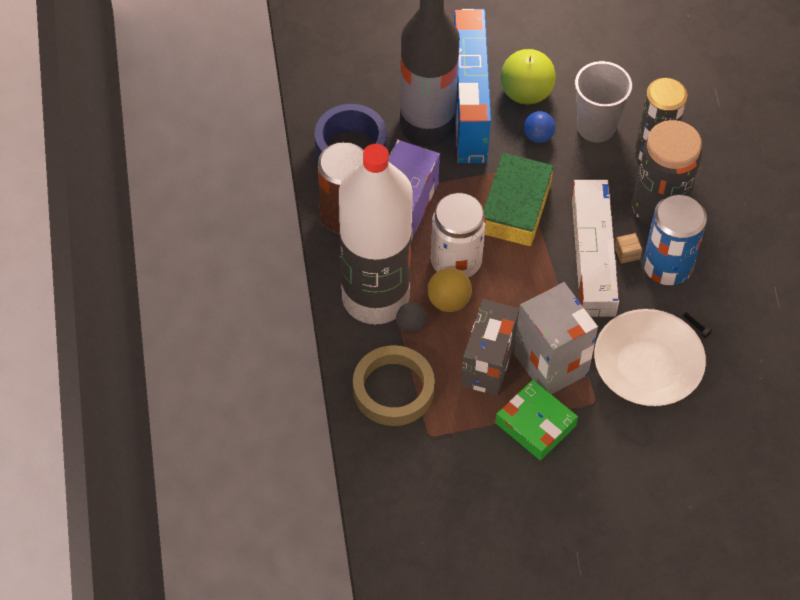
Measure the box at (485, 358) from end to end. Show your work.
Physical size: about 11.2 cm
Edge pixels: (476, 389), (503, 304)
Size in the image = sqrt((503 - 476)^2 + (389 - 304)^2) = 89 px
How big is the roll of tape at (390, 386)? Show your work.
Physical size: about 10.0 cm
Edge pixels: (353, 386), (433, 386)
Size in the image = 433 - 353 = 80 px
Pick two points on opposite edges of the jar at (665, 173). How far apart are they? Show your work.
Physical size: about 7.1 cm
Edge pixels: (640, 168), (694, 180)
Size in the image = sqrt((694 - 640)^2 + (180 - 168)^2) = 55 px
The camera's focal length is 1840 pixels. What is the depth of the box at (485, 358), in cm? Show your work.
Distance from the camera = focal length * physical size / size in the image = 1840 * 11.2 / 89 = 231.6 cm
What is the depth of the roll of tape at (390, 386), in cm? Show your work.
Distance from the camera = focal length * physical size / size in the image = 1840 * 10.0 / 80 = 230.0 cm
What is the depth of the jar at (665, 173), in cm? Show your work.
Distance from the camera = focal length * physical size / size in the image = 1840 * 7.1 / 55 = 237.5 cm
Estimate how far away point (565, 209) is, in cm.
246.8
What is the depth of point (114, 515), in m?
2.070
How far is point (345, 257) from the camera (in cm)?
227.1
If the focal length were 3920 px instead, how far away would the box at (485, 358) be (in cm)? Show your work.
Distance from the camera = focal length * physical size / size in the image = 3920 * 11.2 / 89 = 493.3 cm
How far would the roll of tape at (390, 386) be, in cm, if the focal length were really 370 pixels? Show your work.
Distance from the camera = focal length * physical size / size in the image = 370 * 10.0 / 80 = 46.2 cm
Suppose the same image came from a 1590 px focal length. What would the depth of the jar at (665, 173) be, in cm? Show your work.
Distance from the camera = focal length * physical size / size in the image = 1590 * 7.1 / 55 = 205.3 cm
